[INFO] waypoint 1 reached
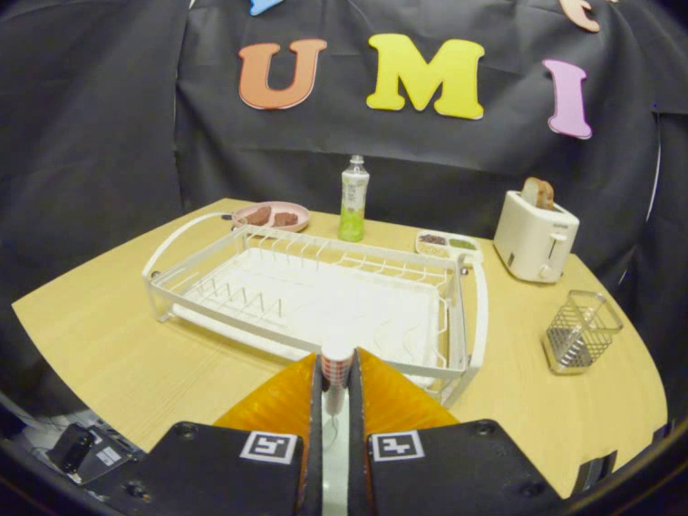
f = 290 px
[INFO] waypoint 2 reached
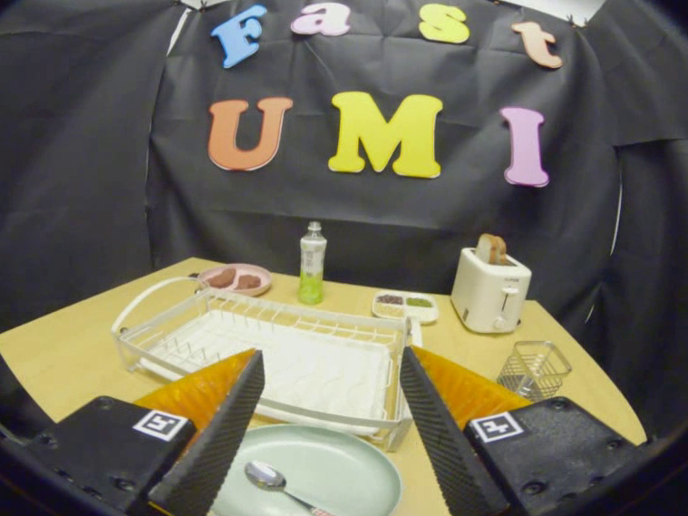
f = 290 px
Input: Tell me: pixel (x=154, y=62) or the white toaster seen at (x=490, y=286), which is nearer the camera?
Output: the white toaster seen at (x=490, y=286)
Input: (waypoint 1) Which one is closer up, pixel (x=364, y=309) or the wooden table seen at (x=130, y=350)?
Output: the wooden table seen at (x=130, y=350)
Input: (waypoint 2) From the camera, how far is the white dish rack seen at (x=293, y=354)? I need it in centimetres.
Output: around 44.3 centimeters
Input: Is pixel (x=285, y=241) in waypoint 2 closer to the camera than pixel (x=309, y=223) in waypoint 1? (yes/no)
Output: no
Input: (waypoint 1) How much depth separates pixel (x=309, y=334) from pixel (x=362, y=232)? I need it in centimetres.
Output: around 32.9 centimeters
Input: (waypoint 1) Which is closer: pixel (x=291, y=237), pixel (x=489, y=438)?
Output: pixel (x=489, y=438)
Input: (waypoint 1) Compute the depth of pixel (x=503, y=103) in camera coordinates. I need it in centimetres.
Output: around 64.5 centimeters
